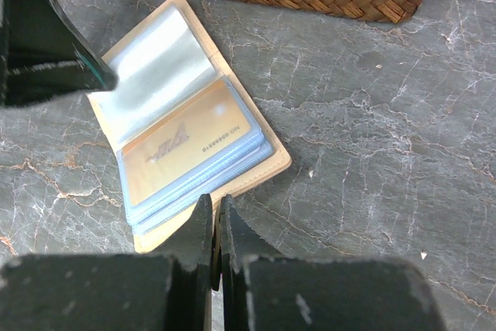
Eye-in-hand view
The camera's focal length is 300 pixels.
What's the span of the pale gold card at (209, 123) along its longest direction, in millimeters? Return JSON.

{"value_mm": 80}

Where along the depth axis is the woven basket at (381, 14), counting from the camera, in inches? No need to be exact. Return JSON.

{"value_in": 7}

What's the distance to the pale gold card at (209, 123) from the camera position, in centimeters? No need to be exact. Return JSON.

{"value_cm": 17}

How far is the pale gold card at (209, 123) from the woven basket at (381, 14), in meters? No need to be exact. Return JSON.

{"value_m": 0.12}

